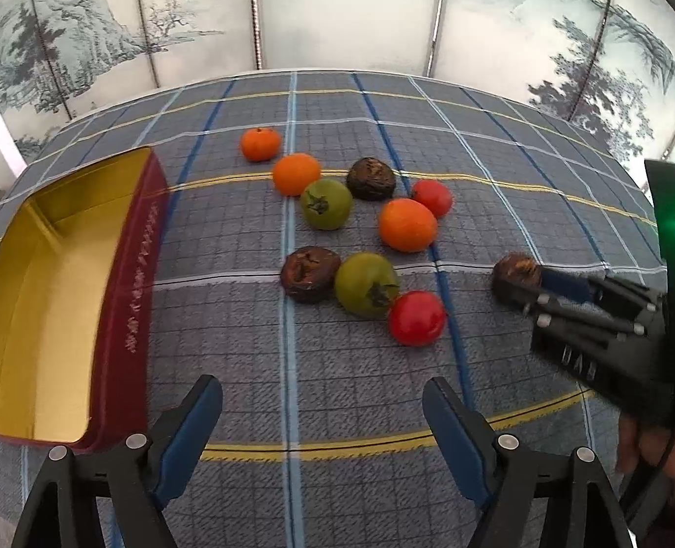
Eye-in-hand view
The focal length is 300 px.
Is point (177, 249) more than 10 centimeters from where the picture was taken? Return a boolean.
True
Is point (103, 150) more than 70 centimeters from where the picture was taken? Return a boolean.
False
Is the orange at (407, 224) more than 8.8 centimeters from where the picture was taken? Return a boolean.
True
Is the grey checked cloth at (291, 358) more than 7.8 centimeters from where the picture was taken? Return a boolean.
True
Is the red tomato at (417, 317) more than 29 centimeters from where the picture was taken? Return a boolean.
False
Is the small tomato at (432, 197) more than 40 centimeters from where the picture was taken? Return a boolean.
False
